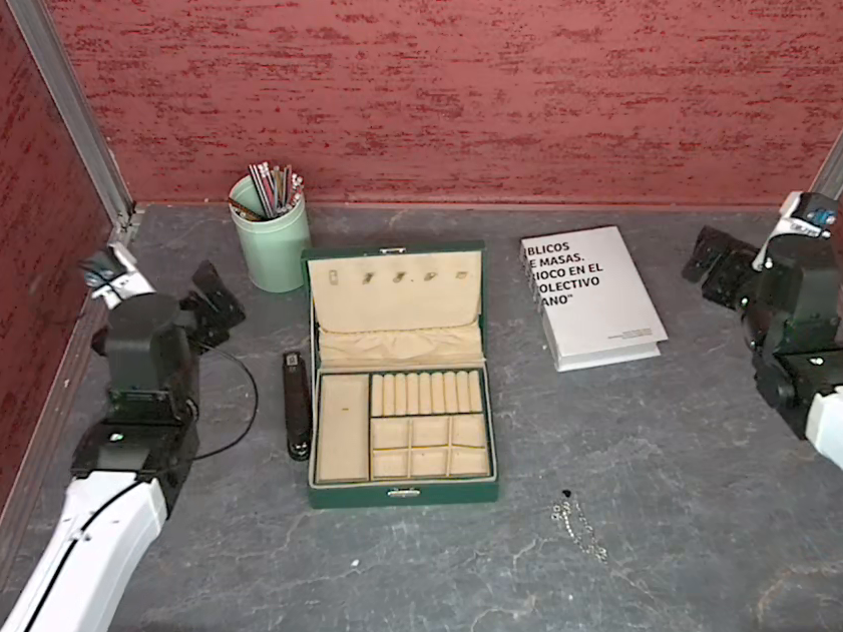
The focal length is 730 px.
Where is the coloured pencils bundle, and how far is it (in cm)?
(278, 188), 105.7 cm
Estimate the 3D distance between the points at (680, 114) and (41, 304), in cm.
98.7
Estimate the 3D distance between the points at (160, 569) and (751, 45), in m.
1.037
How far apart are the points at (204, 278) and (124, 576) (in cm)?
29.3
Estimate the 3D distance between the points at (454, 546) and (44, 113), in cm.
82.9
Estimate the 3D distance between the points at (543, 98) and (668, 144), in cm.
23.1
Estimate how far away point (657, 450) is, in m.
0.957
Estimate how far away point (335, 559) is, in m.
0.866
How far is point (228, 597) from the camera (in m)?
0.838
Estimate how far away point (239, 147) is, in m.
1.178
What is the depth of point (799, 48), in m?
1.038
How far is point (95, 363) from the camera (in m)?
1.043
